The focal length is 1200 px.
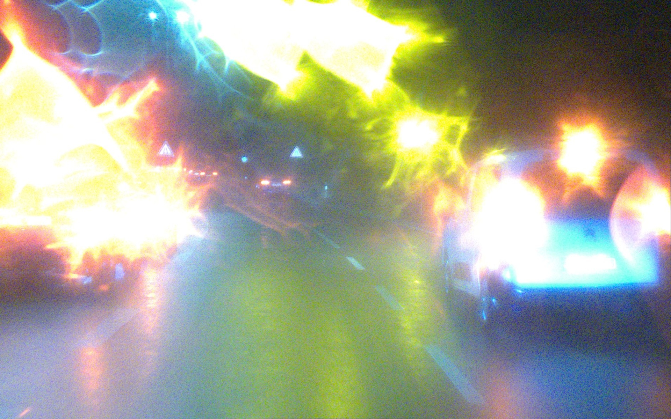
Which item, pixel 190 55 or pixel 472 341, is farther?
pixel 190 55

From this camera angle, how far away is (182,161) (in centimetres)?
5844

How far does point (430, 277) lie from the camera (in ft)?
36.1

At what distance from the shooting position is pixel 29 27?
28999 millimetres

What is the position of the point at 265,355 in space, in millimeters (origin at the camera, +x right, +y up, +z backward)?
(-589, -1308, -10457)

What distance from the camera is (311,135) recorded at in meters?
77.3

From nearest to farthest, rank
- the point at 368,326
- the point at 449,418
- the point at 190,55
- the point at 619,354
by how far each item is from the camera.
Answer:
the point at 449,418 < the point at 619,354 < the point at 368,326 < the point at 190,55

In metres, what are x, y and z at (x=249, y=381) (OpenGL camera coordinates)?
(-0.62, -1.30, -8.86)

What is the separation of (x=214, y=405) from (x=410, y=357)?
278 cm

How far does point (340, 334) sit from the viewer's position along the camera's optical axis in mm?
11967

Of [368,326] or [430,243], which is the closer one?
[430,243]

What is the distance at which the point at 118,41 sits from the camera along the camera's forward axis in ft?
97.1

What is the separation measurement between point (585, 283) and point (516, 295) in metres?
0.64

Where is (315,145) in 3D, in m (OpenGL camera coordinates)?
(-1.13, 3.87, -77.41)

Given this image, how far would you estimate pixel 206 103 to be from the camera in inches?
2297

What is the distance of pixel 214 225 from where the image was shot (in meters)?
58.6

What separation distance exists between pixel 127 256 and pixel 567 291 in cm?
643

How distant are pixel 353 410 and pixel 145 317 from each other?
5.35m

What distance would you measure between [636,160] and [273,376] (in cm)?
408

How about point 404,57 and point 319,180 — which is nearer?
point 404,57

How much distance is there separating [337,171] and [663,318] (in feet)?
218

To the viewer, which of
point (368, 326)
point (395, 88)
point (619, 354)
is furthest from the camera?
point (395, 88)

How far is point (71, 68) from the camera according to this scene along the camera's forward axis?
29.4 meters
